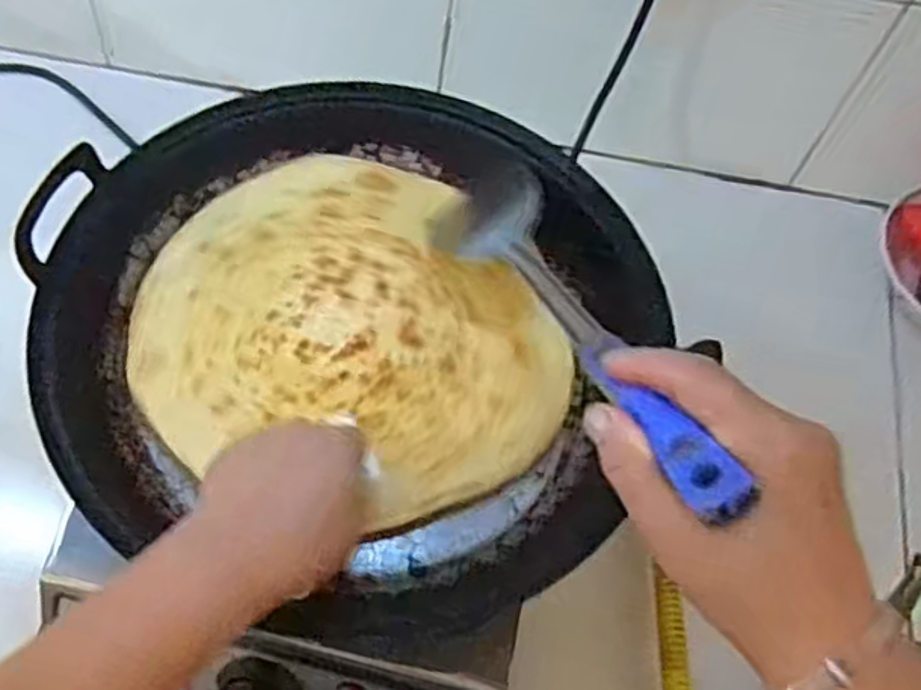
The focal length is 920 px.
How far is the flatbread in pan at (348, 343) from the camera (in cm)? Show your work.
Opposite edges: (124, 362), (574, 362)
Real span ≈ 28.8 cm
Span in the image = 574 - 124 = 450 px
Distance from the camera = focal length × real span / span in the image = 920 × 28.8 / 450 = 58.9 cm
